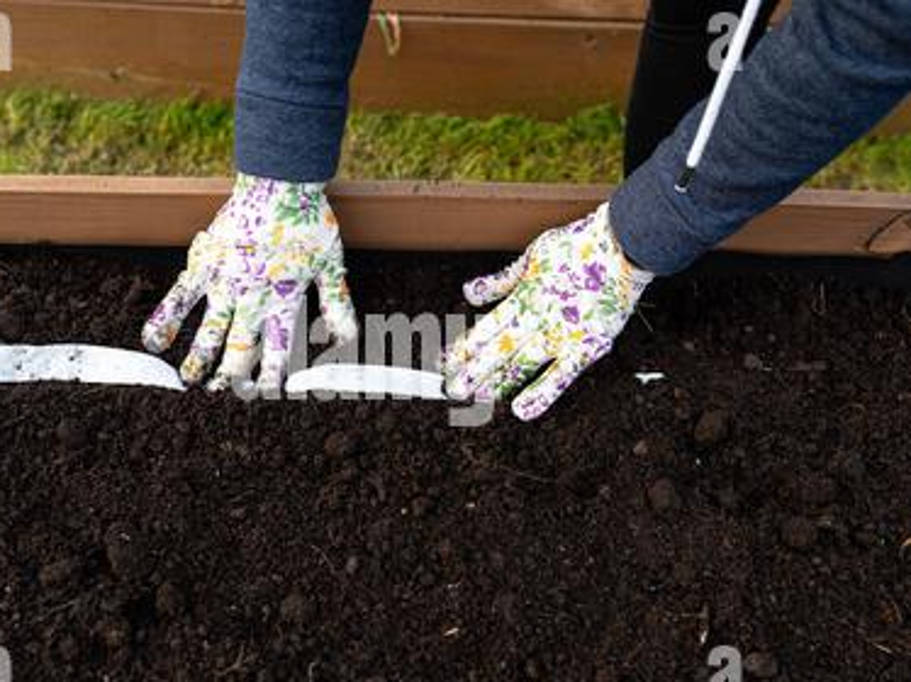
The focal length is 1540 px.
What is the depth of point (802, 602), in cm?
128.6
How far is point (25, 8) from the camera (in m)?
1.650
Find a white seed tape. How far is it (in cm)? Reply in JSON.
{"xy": [164, 373], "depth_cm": 138.8}
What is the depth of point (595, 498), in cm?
133.4
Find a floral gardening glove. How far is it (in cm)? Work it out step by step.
Location: (546, 317)
Edges: (466, 398), (617, 244)
Apparent size = √((617 − 466)² + (398 − 244)²) = 216 px
Actual size ≈ 18.8 cm
Depth = focal length × actual size ÷ apparent size = 1540 × 18.8 ÷ 216 = 134.0 cm
